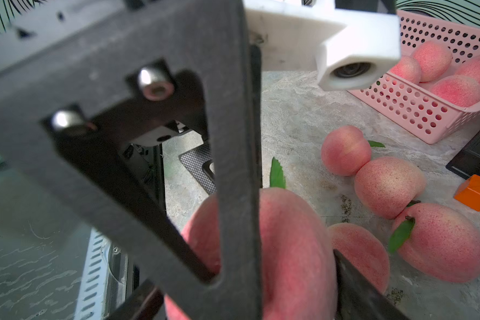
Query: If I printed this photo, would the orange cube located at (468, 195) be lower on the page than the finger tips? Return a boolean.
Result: False
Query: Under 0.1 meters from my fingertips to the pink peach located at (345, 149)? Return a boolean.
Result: False
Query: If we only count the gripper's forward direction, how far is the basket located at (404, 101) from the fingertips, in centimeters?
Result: Roughly 27.7 centimeters
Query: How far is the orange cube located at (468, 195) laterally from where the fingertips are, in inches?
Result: Right 11.7 inches
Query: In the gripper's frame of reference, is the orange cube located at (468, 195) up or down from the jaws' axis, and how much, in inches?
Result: Down 2.8 inches
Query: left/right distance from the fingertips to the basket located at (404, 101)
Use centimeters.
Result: Right 27.6 centimeters
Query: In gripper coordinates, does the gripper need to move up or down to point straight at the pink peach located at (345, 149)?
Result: Down
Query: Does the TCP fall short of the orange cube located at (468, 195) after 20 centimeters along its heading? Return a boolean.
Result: False
